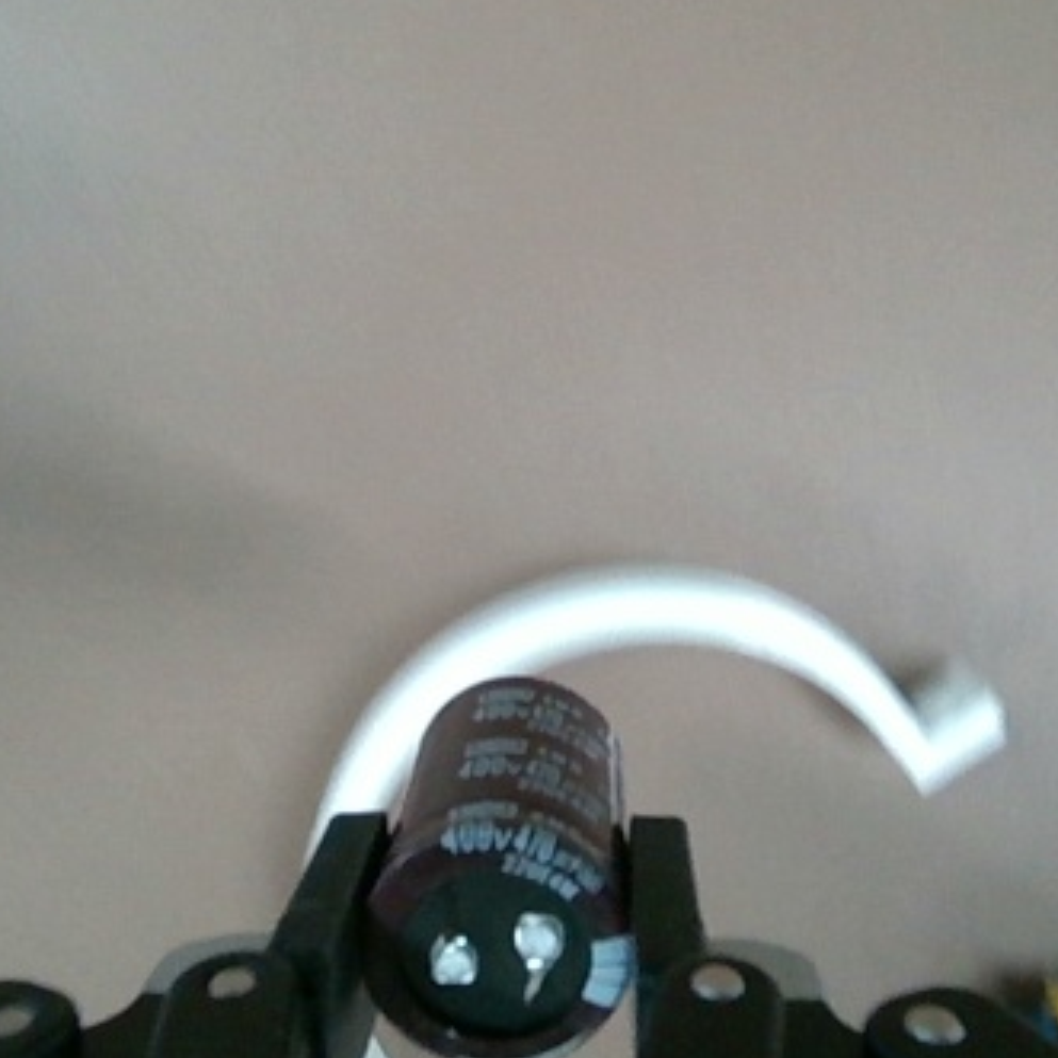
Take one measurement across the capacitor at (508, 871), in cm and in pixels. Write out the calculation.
Real size ≈ 2.7 cm
Edge pixels: (381, 871), (621, 871)
Size in the image = 621 − 381 = 240 px
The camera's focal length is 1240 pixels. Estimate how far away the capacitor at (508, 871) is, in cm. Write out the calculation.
Depth = focal length × real size ÷ size in the image = 1240 × 2.7 ÷ 240 = 13.9 cm
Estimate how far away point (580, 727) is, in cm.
16.5
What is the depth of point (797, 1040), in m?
0.116
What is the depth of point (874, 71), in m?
0.308
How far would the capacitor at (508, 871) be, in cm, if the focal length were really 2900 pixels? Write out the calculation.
Depth = focal length × real size ÷ size in the image = 2900 × 2.7 ÷ 240 = 32.6 cm
